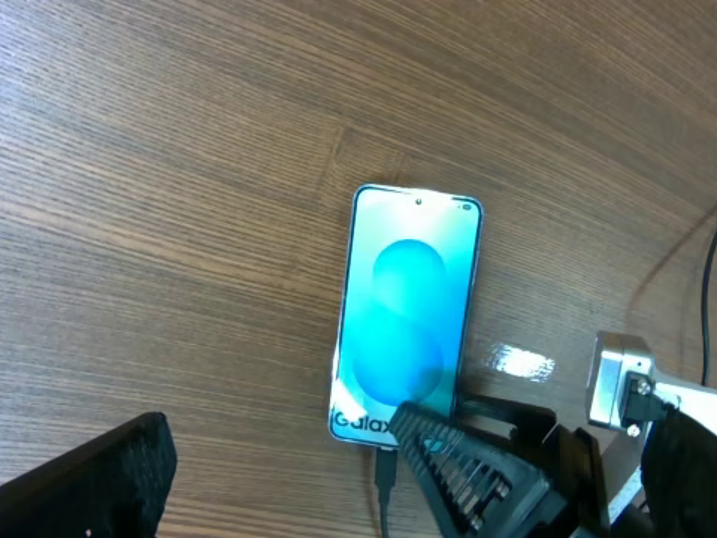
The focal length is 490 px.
Q: How far is the phone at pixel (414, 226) from the end effector fingertips?
A: 7.0 in
